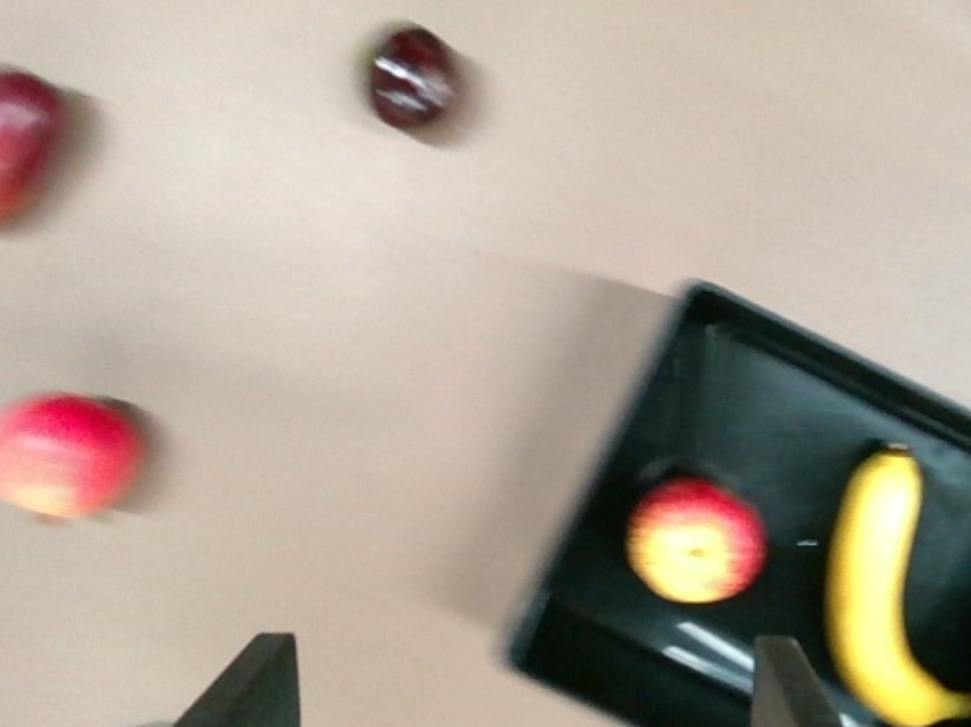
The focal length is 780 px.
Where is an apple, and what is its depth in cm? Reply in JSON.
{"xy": [694, 540], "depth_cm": 45.4}
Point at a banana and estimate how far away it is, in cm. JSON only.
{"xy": [876, 526], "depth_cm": 47.8}
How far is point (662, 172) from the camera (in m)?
0.496
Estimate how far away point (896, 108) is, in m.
0.483
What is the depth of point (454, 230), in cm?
50.8
